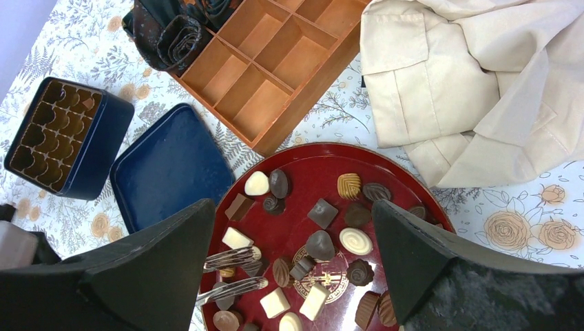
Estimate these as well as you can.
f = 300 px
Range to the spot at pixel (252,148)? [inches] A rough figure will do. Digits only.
14

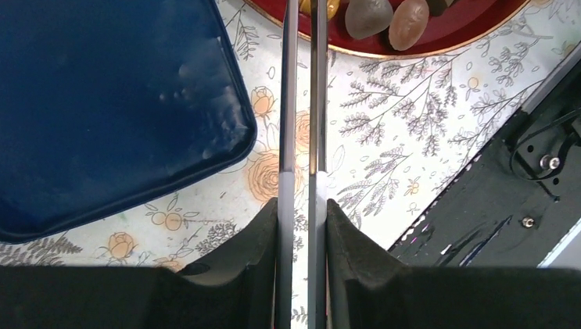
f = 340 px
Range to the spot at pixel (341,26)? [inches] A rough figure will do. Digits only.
9

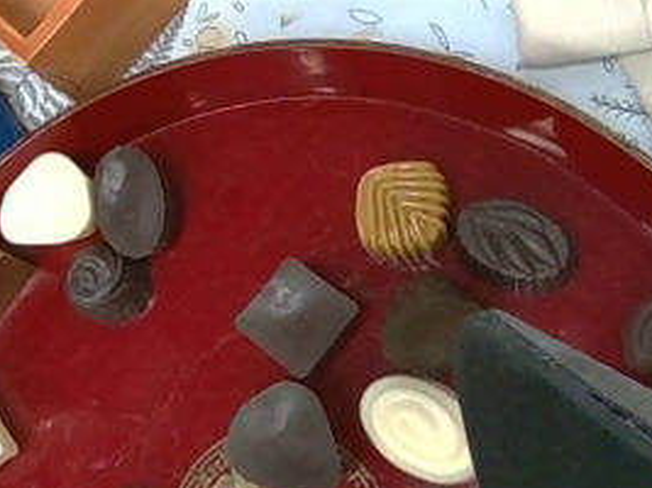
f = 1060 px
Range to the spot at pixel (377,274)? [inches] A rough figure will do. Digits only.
13

